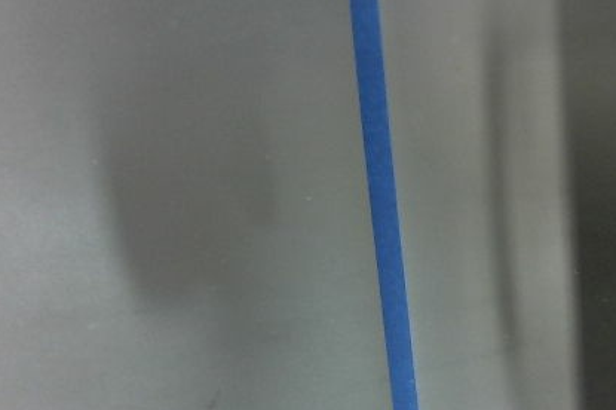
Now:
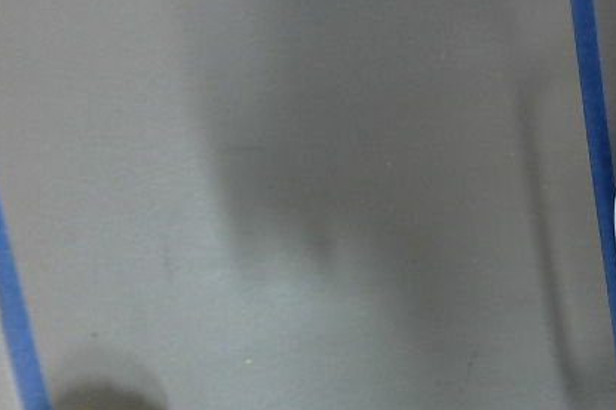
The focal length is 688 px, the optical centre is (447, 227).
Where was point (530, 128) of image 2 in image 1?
[292, 126]
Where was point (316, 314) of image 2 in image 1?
out of view
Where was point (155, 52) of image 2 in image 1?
out of view
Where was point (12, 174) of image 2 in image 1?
out of view
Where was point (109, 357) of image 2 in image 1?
out of view
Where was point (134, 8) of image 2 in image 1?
out of view
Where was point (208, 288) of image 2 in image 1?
out of view
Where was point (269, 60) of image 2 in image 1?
out of view
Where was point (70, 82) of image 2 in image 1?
out of view
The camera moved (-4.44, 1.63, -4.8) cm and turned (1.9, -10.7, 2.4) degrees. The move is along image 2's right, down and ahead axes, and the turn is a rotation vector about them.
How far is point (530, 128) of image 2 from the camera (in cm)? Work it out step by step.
In image 1: (292, 126)
Lens distortion: small
Without the rotation = (292, 126) rotated by (-1.9, 10.7, -2.4) degrees = (420, 155)
Parallax in x = 420 - 530 = -110 px
Pixels from centre = 420 - 447 = -27 px
Depth = (focal length * move right - pixels from centre * move ahead) / parallax = (688 * (-4.44) - (-27) * (-4.8)) / (-110) = (-3054.72 - 129.6) / (-110) = -3184.32 / (-110) = 28.9 cm
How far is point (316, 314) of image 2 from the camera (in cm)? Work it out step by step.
In image 1: out of view, so can't triangulate
Depth by eye ≈ 28.4 cm
